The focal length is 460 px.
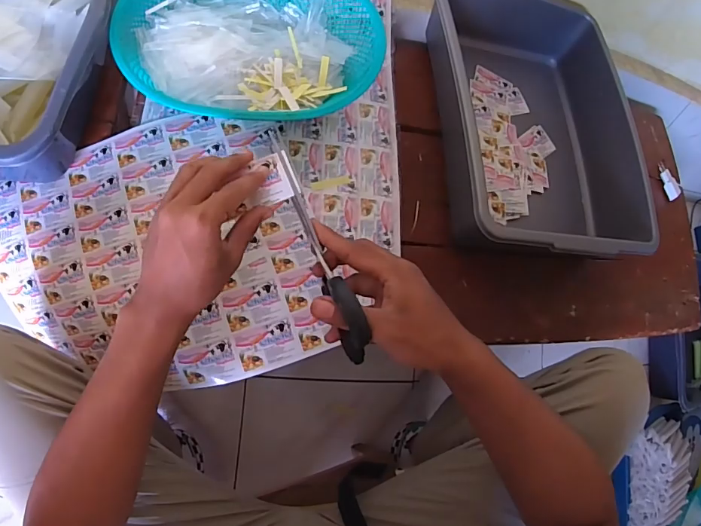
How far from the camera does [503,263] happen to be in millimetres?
592

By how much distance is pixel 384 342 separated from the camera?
14.01 inches

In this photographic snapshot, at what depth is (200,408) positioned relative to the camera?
2.332ft

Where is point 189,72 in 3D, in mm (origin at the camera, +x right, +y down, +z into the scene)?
(-171, -213, 461)

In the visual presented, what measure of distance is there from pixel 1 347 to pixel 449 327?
37.7 cm

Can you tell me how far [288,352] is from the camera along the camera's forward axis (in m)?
0.485

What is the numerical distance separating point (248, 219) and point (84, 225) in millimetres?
218

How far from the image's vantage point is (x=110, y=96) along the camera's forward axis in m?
0.516

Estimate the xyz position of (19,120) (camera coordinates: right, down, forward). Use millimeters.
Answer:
(-356, -157, 392)

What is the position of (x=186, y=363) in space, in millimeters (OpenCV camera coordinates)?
(-170, 110, 466)

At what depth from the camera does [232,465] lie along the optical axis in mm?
716

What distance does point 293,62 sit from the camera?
0.529m

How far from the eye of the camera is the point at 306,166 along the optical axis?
1.798 feet

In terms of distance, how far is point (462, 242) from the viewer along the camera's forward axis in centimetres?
57.7

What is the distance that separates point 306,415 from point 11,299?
0.526 meters

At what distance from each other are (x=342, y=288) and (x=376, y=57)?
28.1 centimetres

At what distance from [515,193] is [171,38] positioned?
0.483 metres
